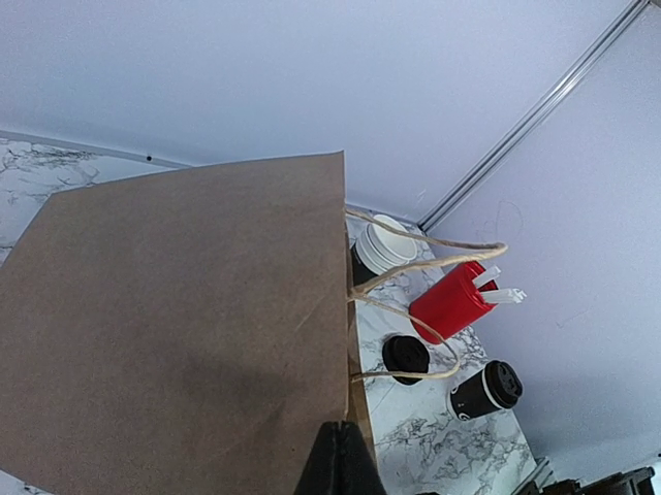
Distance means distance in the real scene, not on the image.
[request] need distance pixel (360, 334) to pixel (606, 331)
Answer in a sentence.
[reply] My estimate is 54.5 cm.
[request] Pixel (630, 285) is it farther from camera than pixel (194, 339)? Write 1 for yes and 0 for no.
[reply] 1
[request] I want to know how far pixel (283, 307) is from the camera. Tell me briefly.
[reply] Maybe 13.6 cm.
[request] How far from pixel (630, 285) is pixel (194, 339)? Tell me briefly.
[reply] Looks like 80.3 cm.
